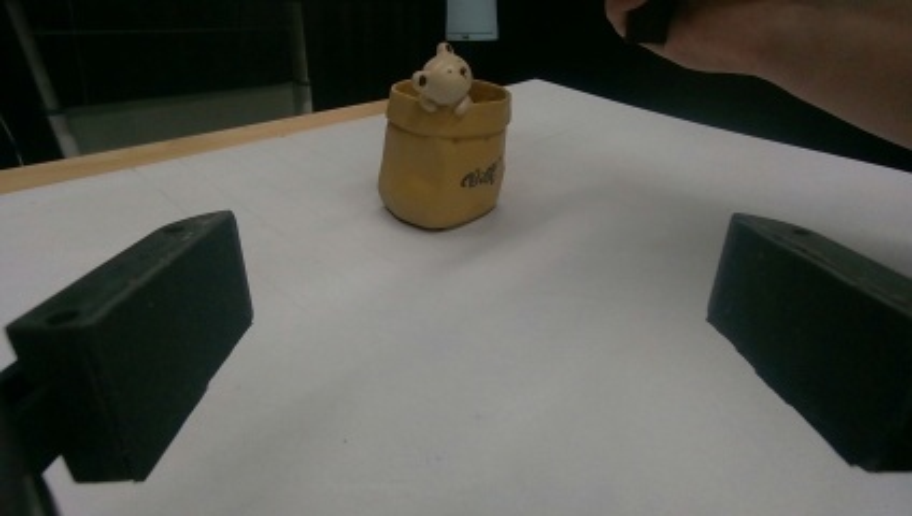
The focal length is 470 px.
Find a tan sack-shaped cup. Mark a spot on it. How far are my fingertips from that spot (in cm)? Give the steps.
Where the fingertips would meet: at (477, 238), depth ≈ 10.8 cm
Tan sack-shaped cup: at (442, 168), depth ≈ 27.2 cm
Forward = object depth − fingertip depth = 27.2 − 10.8 = 16.4 cm
Right of the fingertips ≈ -1.3 cm
Down from the fingertips ≈ -4.8 cm
Total distance = √(forward² + right² + down²) = √(16.4² + (-1.3)² + (-4.8)²) = 17.1 cm
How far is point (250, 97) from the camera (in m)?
1.660
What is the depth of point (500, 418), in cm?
17.9
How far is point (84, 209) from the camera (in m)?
0.284
